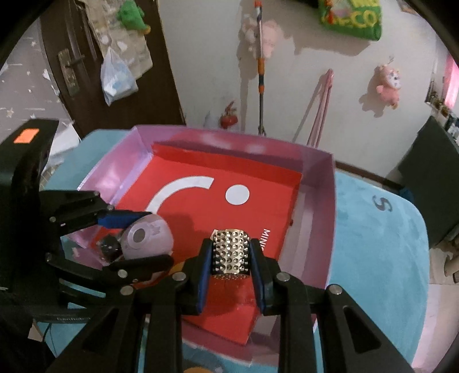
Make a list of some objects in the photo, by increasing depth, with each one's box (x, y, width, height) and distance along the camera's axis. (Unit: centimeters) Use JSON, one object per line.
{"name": "pink box", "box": [70, 125, 265, 240], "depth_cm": 18.3}
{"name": "red cardboard sheet", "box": [116, 144, 185, 200], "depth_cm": 24.7}
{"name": "white plastic bag", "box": [101, 47, 37, 59], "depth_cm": 58.5}
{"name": "orange and gray pole", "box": [254, 1, 12, 135], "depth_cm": 100.7}
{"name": "pink strap", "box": [307, 69, 27, 79], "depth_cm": 104.4}
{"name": "red toy", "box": [220, 101, 18, 28], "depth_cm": 112.8}

